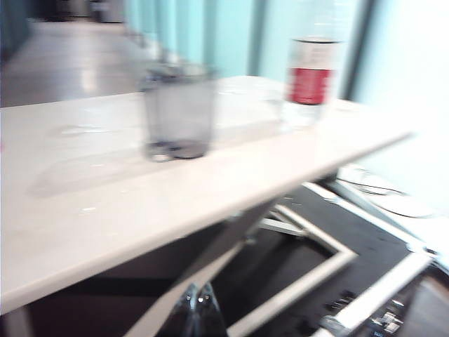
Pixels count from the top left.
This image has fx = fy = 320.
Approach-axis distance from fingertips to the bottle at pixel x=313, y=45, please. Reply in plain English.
In the pointing direction, the distance still to close between the jaws and the bottle at pixel x=313, y=45 is 16.5 in.
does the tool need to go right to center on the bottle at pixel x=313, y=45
yes
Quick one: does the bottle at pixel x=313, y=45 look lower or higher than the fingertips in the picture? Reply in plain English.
The bottle at pixel x=313, y=45 is higher in the picture.
